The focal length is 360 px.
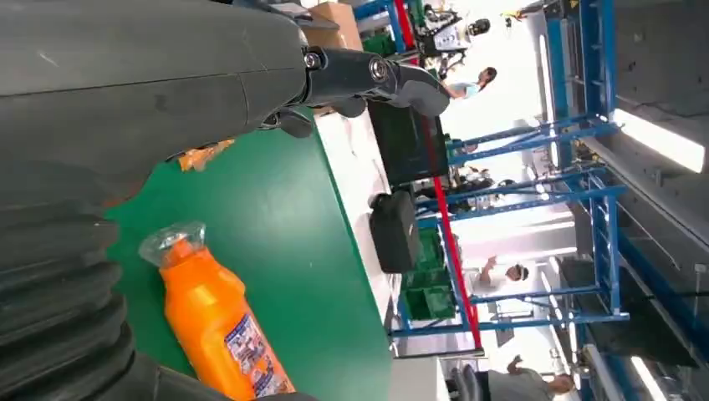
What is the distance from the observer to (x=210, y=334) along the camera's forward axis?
33.4 centimetres

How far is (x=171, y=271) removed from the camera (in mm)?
338

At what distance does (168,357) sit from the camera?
359 mm

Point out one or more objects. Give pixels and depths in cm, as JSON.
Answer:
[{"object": "orange bottle", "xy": [213, 322], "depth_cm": 33.6}]

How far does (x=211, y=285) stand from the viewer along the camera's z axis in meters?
0.345
